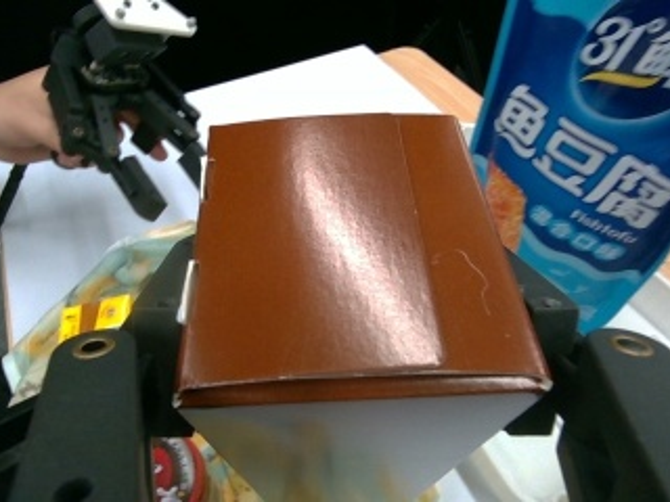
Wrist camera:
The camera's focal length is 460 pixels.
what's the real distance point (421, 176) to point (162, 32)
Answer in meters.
About 0.281 m, straight-line.
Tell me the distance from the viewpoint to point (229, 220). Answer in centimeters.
Roughly 8.0 cm from the viewpoint.
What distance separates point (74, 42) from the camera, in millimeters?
288 mm from the camera.
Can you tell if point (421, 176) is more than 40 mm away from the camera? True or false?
True.
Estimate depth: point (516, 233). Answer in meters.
Estimated at 0.340 m.
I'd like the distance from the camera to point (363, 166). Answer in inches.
Looks like 3.5 in.
